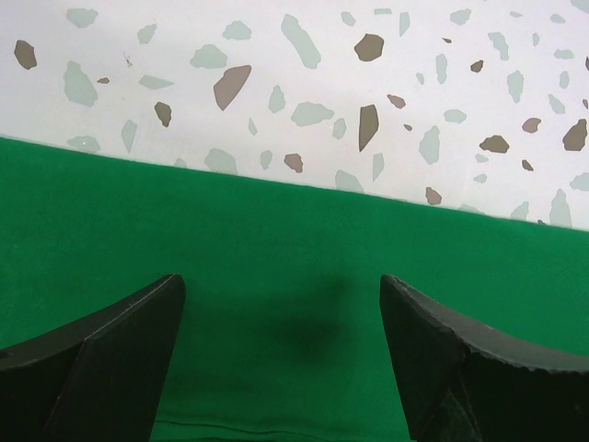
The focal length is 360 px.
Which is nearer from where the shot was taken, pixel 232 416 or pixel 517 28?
pixel 232 416

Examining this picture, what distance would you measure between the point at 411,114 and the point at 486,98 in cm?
5.0

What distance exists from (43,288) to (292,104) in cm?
14.2

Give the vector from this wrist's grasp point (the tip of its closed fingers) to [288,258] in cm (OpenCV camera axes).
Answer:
(0.2, -0.8, 2.4)

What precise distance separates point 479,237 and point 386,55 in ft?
0.368

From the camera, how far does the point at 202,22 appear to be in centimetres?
18.0

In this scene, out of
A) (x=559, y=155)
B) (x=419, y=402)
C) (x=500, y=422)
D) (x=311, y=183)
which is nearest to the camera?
(x=500, y=422)

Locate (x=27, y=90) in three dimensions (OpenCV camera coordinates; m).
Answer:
(-0.124, -0.061, 0.162)

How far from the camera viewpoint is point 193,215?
0.546 feet

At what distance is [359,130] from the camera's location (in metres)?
0.191

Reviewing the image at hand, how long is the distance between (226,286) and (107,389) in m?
0.080

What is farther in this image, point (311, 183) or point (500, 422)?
point (311, 183)

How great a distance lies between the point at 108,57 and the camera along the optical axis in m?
0.170

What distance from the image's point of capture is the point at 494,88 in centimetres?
21.0

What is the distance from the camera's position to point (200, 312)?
6.38 inches

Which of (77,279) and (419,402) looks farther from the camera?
(77,279)

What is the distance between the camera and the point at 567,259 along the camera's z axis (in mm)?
201

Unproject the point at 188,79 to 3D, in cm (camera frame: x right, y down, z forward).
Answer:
(-5.5, -7.1, 17.6)

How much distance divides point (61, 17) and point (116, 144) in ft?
0.214

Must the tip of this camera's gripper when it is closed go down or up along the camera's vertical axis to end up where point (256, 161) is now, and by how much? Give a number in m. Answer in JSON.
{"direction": "up", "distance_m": 0.055}

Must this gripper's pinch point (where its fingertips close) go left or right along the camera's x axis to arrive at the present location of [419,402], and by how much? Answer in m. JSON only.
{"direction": "right", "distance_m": 0.042}

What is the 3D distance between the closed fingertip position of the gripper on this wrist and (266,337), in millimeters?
34

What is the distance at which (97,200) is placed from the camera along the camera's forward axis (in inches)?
6.26

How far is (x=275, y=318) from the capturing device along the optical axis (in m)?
0.168

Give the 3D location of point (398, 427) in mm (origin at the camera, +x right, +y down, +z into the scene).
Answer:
(47, 99, 173)

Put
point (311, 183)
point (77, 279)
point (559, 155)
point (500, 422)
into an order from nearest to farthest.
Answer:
point (500, 422), point (77, 279), point (311, 183), point (559, 155)
